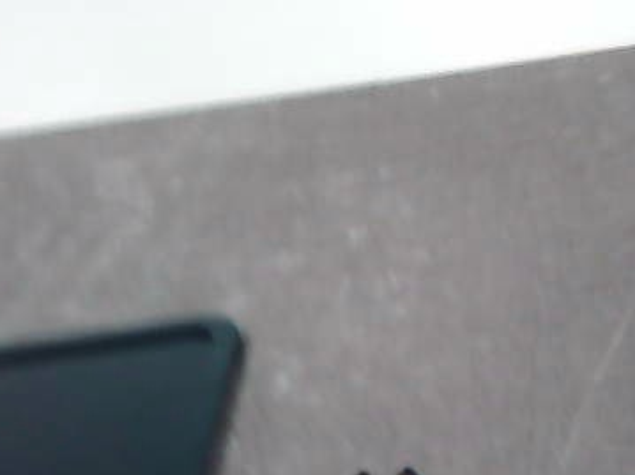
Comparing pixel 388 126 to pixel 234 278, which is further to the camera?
pixel 388 126

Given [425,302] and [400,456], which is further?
[425,302]

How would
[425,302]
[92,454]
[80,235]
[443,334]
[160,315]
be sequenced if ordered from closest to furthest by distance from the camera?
[92,454] → [443,334] → [425,302] → [160,315] → [80,235]

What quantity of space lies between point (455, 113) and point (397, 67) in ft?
0.35

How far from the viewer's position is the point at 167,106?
744 mm

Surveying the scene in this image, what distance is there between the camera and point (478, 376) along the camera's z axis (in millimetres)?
338

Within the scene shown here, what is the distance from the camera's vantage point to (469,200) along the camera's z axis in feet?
1.60

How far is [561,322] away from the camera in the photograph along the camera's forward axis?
36.2cm

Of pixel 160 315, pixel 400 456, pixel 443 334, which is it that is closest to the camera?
pixel 400 456

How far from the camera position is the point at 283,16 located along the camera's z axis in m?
0.69

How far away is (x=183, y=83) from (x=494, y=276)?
41.6 centimetres

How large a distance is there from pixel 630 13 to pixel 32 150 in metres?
0.52

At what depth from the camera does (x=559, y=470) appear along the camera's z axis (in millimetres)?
282

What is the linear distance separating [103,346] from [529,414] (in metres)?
0.22

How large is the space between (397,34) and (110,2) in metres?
0.24

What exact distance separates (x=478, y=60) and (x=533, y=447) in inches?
18.34

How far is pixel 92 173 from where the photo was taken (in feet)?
2.11

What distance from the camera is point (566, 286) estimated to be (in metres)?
0.39

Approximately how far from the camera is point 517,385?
32.8 centimetres

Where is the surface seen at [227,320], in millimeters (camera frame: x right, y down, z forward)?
(-45, 42, 404)

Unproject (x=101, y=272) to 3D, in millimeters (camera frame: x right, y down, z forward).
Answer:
(-129, 22, 491)

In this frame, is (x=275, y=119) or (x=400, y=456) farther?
(x=275, y=119)

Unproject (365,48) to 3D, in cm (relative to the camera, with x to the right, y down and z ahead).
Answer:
(4.2, -16.2, 70.0)
